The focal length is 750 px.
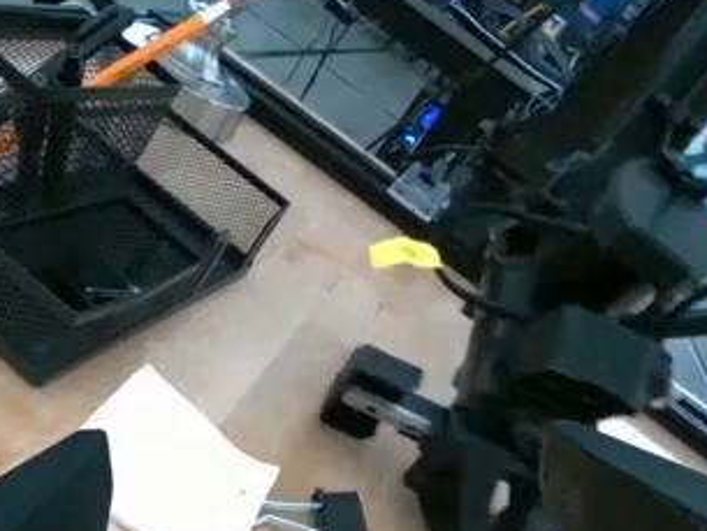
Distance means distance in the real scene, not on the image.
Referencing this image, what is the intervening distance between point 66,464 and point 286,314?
362 millimetres

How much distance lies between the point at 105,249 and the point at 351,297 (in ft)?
0.71

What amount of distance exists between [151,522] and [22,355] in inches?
3.20

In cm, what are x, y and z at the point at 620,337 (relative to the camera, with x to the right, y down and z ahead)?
(12.0, 3.4, 35.9)

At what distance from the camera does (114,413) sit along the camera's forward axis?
287 millimetres

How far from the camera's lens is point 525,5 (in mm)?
1514

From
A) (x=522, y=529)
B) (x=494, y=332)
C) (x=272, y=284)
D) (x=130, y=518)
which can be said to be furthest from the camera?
(x=272, y=284)

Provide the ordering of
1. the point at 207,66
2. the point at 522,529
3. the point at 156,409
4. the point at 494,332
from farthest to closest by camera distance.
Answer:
the point at 207,66, the point at 494,332, the point at 522,529, the point at 156,409

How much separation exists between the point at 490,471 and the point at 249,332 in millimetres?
143

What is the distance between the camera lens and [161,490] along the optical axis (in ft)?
0.89

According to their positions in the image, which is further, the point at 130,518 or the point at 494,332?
the point at 494,332

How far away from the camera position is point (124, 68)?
32.5 cm

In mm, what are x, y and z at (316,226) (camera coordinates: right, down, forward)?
(-31, -30, 599)

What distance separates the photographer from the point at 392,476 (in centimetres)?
38.0

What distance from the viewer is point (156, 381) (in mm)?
318

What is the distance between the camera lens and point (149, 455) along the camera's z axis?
0.28 m

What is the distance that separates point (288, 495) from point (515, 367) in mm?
126

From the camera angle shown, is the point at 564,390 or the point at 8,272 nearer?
the point at 8,272

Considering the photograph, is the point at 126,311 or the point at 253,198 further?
the point at 253,198

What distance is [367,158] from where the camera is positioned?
2.539ft

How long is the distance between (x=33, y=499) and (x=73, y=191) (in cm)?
27.8

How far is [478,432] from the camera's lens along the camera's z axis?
0.37m

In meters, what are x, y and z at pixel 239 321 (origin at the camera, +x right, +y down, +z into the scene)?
(-0.064, 0.031, 0.409)
